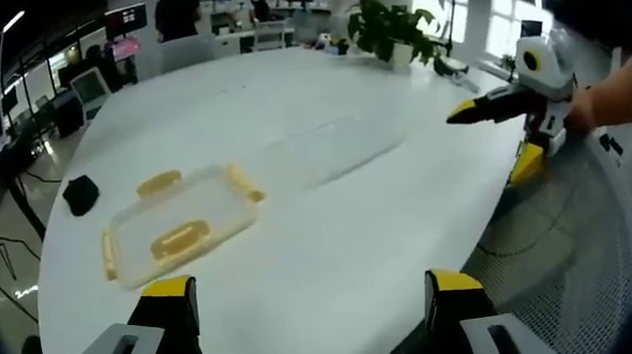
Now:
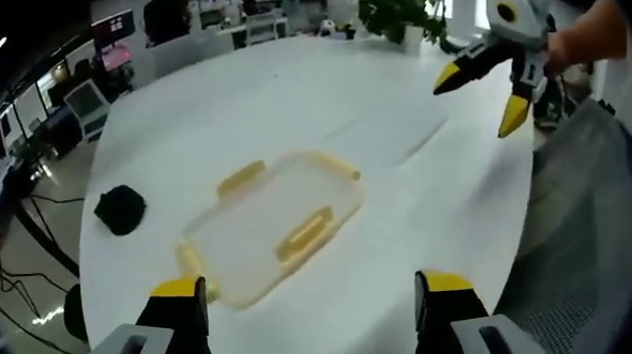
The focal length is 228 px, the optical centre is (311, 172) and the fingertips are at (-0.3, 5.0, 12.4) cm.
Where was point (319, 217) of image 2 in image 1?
[190, 227]
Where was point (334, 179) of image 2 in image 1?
[239, 195]
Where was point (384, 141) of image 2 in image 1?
[309, 163]
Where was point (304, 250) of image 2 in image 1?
[180, 254]
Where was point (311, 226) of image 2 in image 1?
[181, 233]
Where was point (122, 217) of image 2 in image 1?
[80, 202]
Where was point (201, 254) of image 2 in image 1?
[118, 242]
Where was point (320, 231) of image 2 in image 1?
[195, 241]
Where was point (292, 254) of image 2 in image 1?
[167, 255]
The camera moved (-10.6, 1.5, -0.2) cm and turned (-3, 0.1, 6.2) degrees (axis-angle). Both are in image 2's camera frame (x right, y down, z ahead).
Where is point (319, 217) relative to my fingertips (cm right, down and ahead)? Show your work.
Match in image 1: (190, 227)
Lens distortion: too large to triangulate
Depth ≈ 17.8 cm
Right of the camera = (x - centre x) × depth / focal length = (319 - 311) × 17.8 / 228 = 0.6 cm
Down from the camera = (y - centre y) × depth / focal length = (217 - 172) × 17.8 / 228 = 3.5 cm
From the fingertips = (right, down, depth) - fingertips = (0.6, 3.5, 17.8) - (-0.3, 5.0, 12.4) = (0.9, -1.5, 5.4) cm
Between the fingers? no
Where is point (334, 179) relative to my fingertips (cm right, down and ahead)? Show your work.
Match in image 1: (239, 195)
Lens distortion: small
With the camera's turn undone = (239, 195) rotated by (3, -0.1, -6.2) degrees = (241, 191)
Disparity in x = 241 - 334 = -93 px
Pixels from centre = 241 - 311 = -70 px
Depth = (focal length × move right - pixels from centre × move ahead) / disparity = (228 × (-10.6) - (-70) × (-0.2)) / (-93) = (-2416.8 - 14) / (-93) = -2430.8 / (-93) = 26.1 cm
Right of the camera = (x - centre x) × depth / focal length = (334 - 311) × 26.1 / 228 = 2.6 cm
Down from the camera = (y - centre y) × depth / focal length = (179 - 172) × 26.1 / 228 = 0.8 cm
From the fingertips = (right, down, depth) - fingertips = (2.6, 0.8, 26.1) - (-0.3, 5.0, 12.4) = (2.9, -4.2, 13.7) cm
Between the fingers? no
